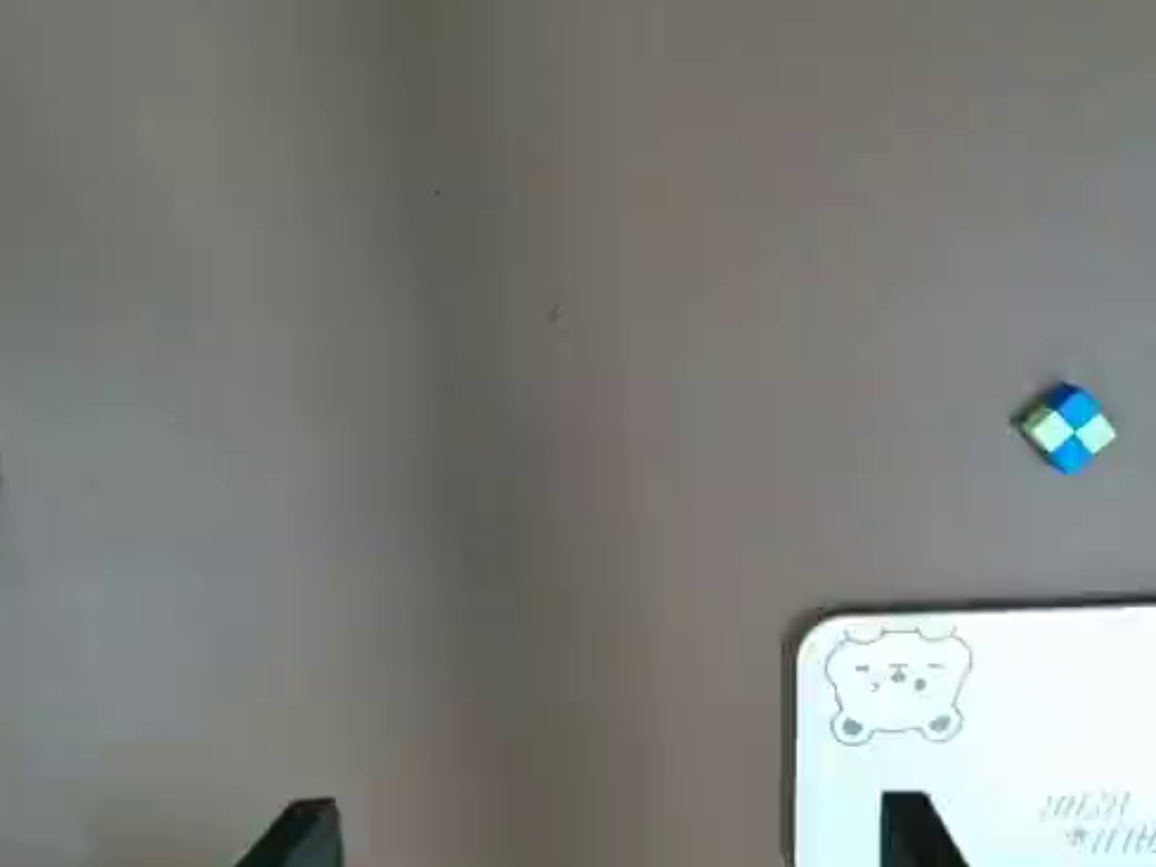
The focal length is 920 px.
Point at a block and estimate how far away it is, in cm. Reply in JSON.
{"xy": [1069, 426], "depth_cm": 56.8}
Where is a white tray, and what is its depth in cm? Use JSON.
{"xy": [1062, 733], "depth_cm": 63.9}
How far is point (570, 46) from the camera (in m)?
0.53
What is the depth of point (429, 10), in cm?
52.7
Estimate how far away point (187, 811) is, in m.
0.64
